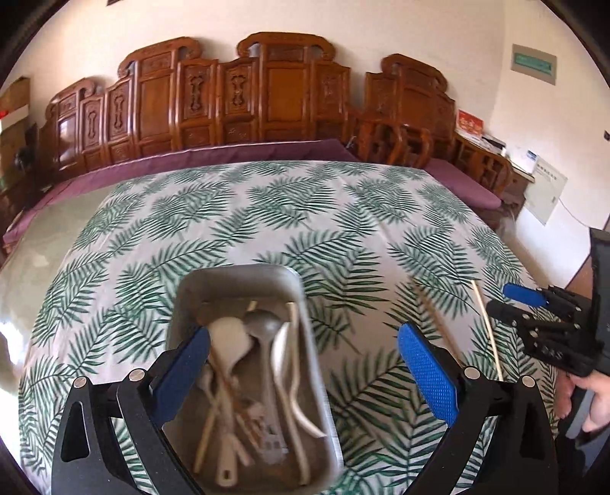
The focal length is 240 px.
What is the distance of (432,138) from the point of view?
69.7 centimetres

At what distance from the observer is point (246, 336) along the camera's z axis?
0.676 feet

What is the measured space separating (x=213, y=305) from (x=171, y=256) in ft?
0.403

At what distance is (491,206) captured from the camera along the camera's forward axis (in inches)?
34.24

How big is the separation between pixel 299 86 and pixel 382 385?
4.167 feet

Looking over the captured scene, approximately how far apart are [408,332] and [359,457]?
14.3cm

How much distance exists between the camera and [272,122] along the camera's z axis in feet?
3.399

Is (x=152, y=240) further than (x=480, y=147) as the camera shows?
No

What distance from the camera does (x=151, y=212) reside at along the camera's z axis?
0.377m

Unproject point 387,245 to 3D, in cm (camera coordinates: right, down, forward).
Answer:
(13.1, -2.3, 35.7)

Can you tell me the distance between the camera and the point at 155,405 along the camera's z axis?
0.055 m

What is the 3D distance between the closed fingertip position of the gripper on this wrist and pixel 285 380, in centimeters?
8.7

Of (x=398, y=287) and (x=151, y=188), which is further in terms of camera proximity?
(x=151, y=188)

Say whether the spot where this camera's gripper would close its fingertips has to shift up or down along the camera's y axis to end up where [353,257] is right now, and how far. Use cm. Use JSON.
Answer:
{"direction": "up", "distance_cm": 3.7}

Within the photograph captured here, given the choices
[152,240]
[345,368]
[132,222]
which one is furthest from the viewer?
[132,222]

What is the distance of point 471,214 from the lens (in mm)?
491

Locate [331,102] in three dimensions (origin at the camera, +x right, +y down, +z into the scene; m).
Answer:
(0.139, -0.827, 1.036)

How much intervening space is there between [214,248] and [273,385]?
0.213 metres

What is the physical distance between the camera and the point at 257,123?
102.6cm

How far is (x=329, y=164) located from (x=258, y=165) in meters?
0.191

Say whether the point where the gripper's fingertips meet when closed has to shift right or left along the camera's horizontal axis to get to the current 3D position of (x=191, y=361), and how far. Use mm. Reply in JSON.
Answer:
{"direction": "left", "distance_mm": 49}

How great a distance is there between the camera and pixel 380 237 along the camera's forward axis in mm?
372

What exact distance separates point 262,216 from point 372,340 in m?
0.262

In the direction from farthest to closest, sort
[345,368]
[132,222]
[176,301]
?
[132,222], [345,368], [176,301]

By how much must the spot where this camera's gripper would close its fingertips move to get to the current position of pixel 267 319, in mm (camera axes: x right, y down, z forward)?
(-39, 29, 108)

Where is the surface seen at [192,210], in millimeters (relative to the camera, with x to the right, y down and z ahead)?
(-205, -88, 386)

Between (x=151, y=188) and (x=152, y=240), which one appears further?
(x=151, y=188)
